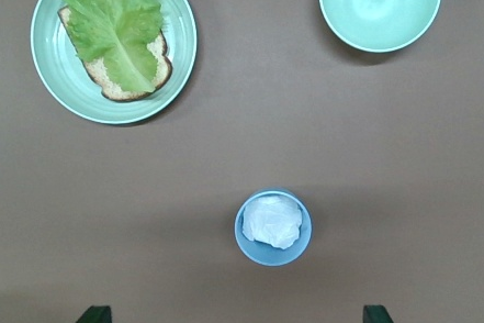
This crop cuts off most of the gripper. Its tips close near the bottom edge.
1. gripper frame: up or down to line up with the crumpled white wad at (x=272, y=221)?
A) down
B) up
A) down
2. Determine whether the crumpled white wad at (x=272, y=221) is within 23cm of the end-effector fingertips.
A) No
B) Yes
A) No
